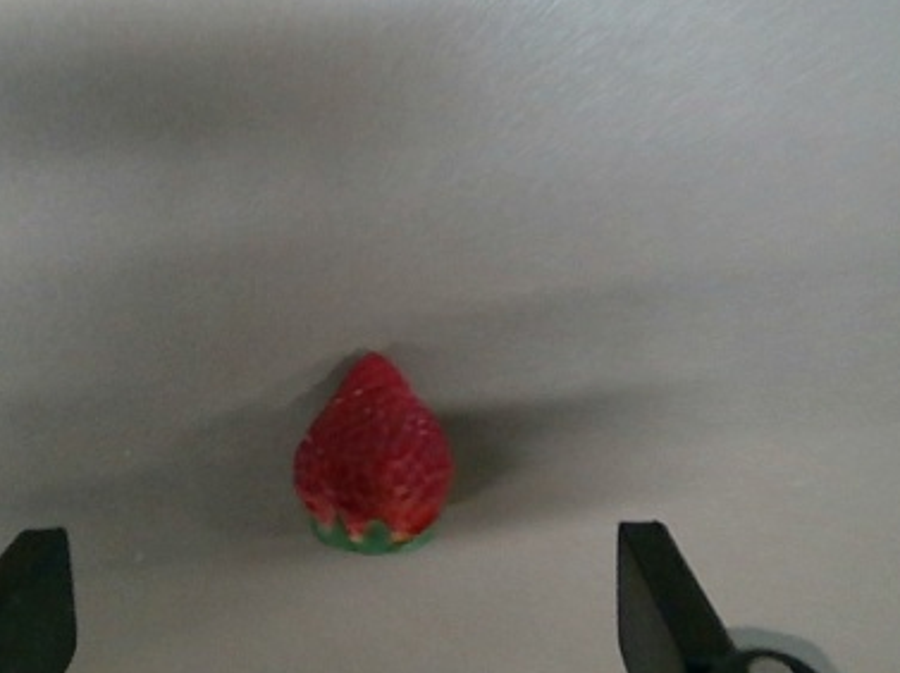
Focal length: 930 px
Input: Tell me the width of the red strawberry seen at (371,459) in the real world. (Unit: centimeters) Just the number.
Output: 3.0
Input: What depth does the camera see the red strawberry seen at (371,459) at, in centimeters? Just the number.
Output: 18.0
